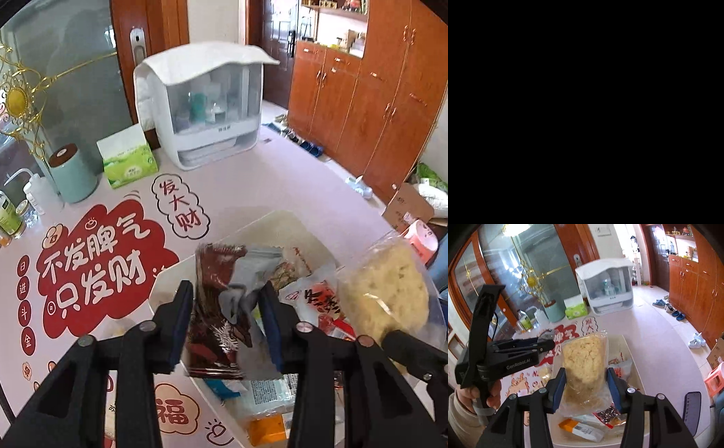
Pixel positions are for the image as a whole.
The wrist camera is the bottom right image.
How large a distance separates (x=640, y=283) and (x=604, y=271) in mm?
2862

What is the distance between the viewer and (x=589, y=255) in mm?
470

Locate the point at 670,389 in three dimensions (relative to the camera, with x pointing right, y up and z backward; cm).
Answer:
(26.5, -14.7, -22.8)

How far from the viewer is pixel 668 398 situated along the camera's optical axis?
0.213 metres

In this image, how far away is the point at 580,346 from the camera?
0.108 metres

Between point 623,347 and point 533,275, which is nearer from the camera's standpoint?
point 623,347

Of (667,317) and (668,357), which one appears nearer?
(668,357)

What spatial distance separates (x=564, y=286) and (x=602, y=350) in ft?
2.247

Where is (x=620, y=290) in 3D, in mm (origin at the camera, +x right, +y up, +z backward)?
(175, 272, -480)

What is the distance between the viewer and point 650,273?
206.0 centimetres

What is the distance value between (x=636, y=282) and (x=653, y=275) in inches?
24.96

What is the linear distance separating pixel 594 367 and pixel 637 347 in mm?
337

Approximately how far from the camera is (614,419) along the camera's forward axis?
19.3 cm

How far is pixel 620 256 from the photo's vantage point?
47.0 centimetres

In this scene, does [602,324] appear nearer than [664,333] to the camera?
No

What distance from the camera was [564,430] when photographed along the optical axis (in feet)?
0.747

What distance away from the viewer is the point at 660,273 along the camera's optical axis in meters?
1.812
